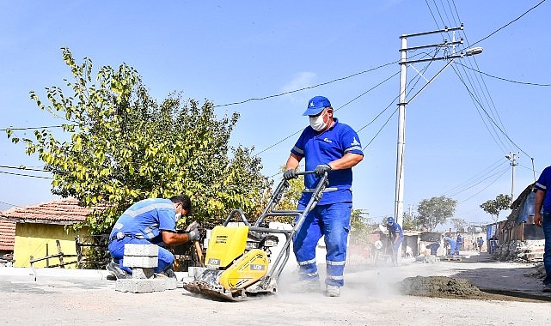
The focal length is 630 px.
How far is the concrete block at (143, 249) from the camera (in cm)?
609.8
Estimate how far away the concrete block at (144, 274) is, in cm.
610.2
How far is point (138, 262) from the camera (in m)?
6.078
